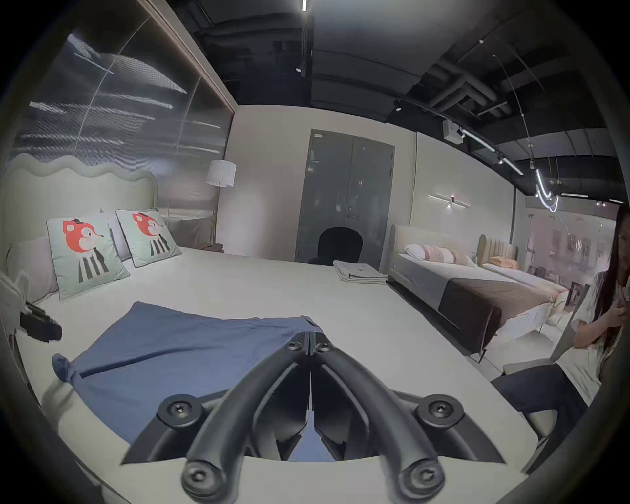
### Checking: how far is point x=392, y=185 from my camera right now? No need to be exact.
Roughly 2.8 metres.

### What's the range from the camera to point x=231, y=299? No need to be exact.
Around 0.7 metres.

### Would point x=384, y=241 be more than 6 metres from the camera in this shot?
no

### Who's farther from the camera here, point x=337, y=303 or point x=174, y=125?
I think point x=174, y=125.

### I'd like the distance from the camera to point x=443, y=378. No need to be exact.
About 0.3 metres from the camera.

